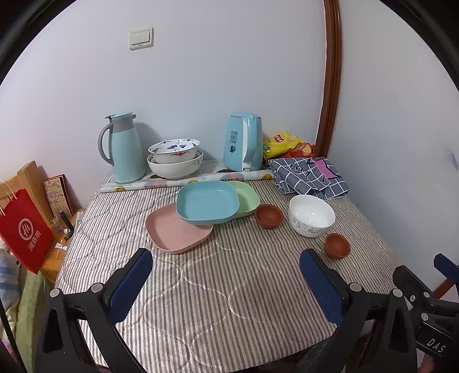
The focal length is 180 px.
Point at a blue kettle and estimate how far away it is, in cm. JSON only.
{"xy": [243, 154], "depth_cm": 57.3}
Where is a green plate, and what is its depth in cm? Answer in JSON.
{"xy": [249, 200], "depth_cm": 49.2}
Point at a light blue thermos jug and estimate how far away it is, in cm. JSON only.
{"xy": [126, 161], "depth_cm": 51.2}
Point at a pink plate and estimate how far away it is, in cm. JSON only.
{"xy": [169, 232], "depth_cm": 38.8}
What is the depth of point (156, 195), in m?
0.505
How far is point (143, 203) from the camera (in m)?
0.473
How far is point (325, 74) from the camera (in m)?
0.577
